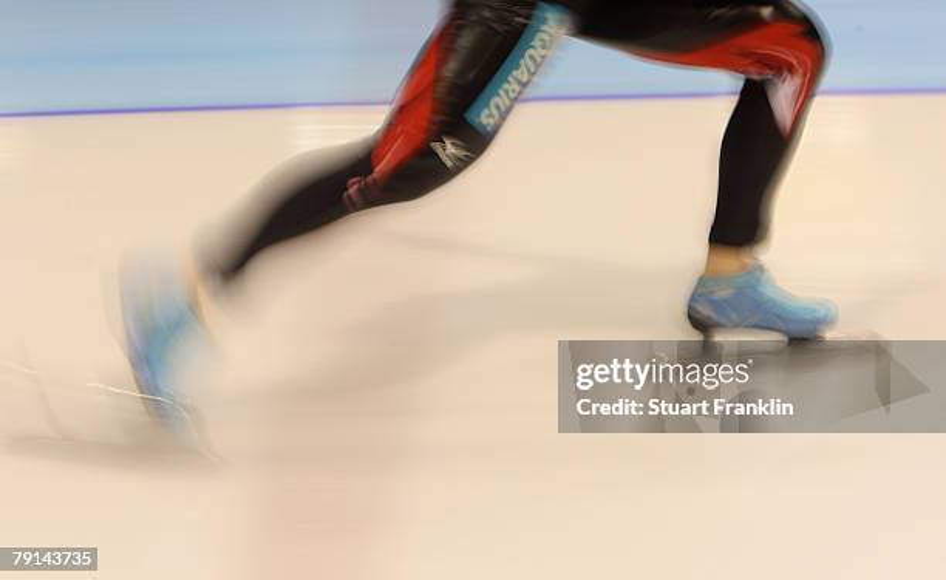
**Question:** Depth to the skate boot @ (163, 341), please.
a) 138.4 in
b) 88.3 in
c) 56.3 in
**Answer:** b

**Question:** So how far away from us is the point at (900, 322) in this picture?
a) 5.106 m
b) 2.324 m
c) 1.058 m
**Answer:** b

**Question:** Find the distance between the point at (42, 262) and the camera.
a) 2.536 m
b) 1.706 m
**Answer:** a

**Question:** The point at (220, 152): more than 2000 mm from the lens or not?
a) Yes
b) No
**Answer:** a

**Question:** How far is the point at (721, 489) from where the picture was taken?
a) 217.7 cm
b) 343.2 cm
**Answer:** a

